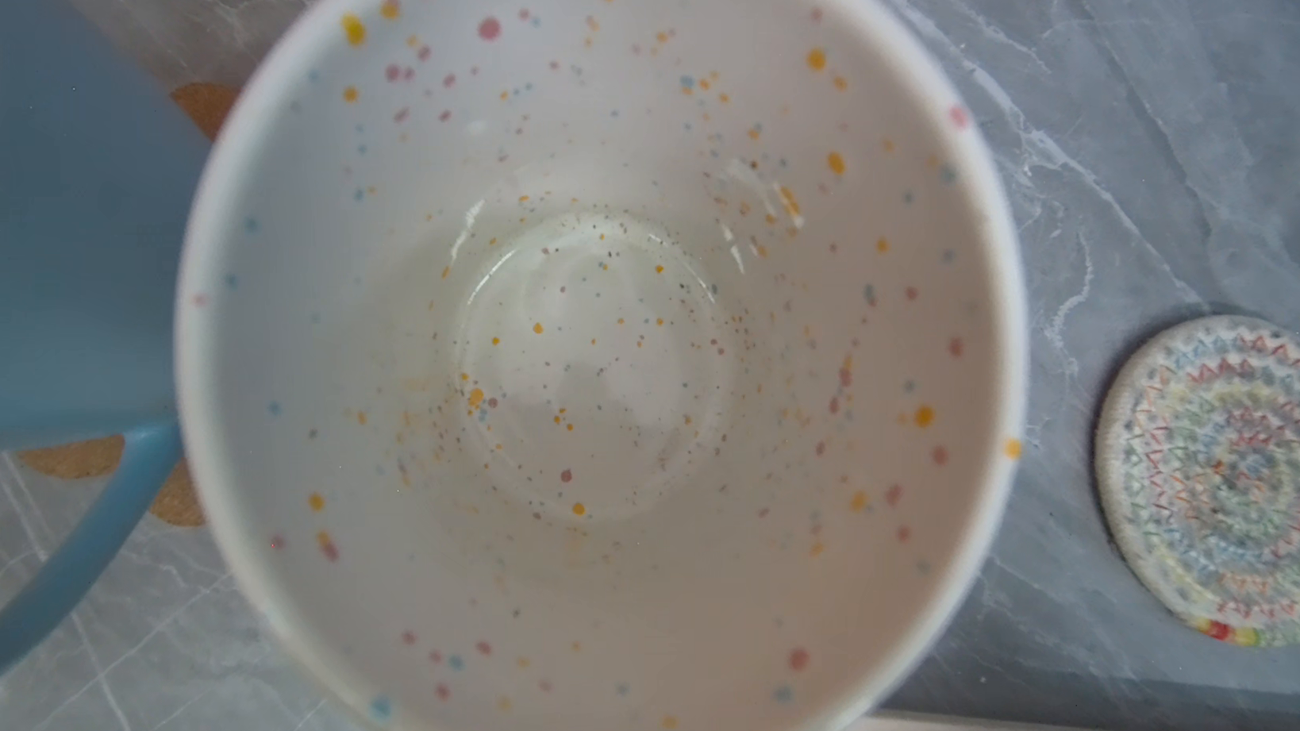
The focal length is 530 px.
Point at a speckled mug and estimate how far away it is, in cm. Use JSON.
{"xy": [600, 343], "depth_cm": 14.2}
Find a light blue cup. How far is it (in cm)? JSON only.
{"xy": [28, 158], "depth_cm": 6.9}
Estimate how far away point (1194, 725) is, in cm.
17.6
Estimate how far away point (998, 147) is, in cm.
19.8
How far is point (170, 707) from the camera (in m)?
0.155
